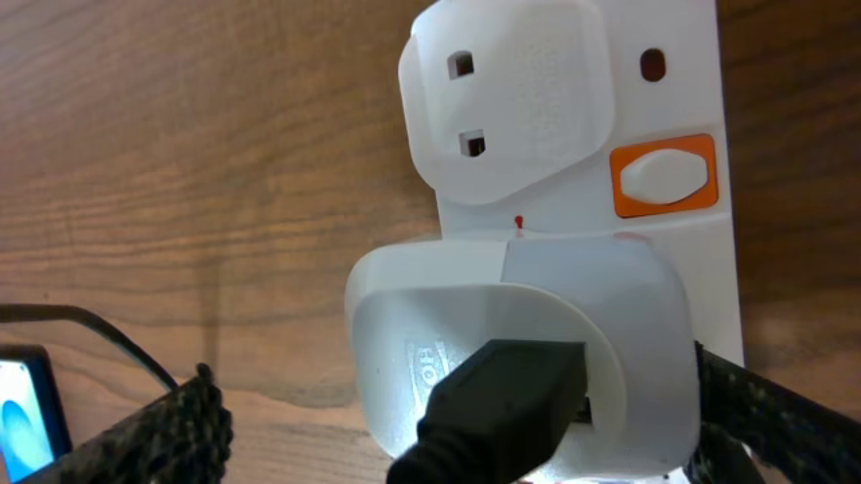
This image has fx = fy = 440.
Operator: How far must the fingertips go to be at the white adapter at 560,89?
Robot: About 7.2 cm
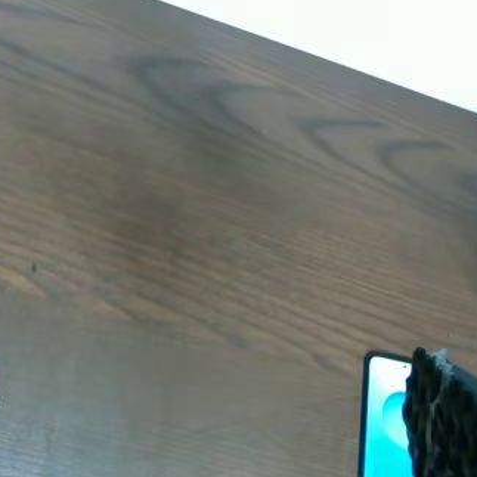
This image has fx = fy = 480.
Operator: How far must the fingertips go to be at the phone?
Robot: About 39.6 cm
